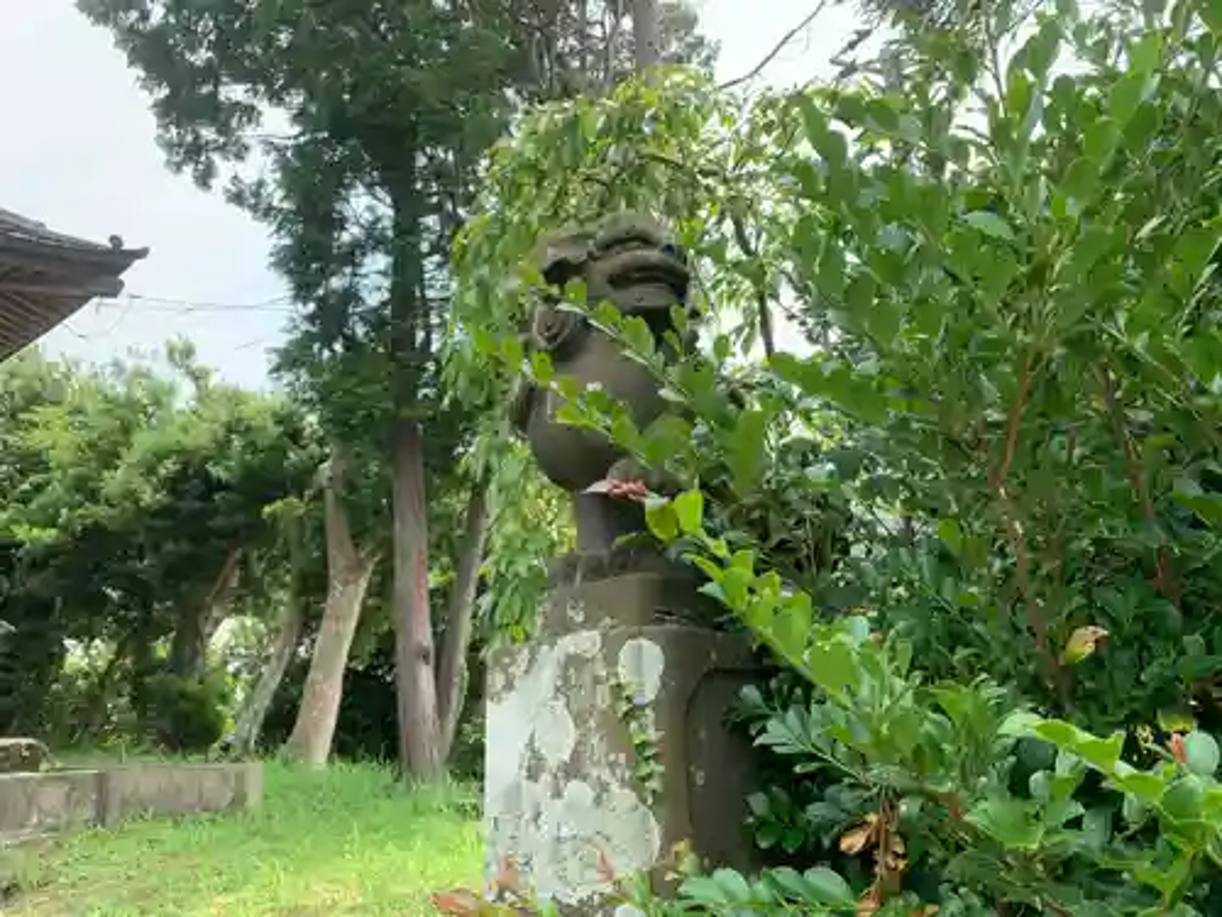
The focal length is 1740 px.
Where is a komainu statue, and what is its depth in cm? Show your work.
Pixel: (600, 360)
Endpoints: (590, 575), (609, 218)
Apparent size = √((609 - 590)² + (575 - 218)²) = 358 px
Physical size ≈ 79.4 cm
Distance = focal length · physical size / apparent size = 1740 · 79.4 / 358 = 385.9 cm
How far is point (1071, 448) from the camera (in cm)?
271.5
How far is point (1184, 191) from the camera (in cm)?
261.5
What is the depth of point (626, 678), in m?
3.394
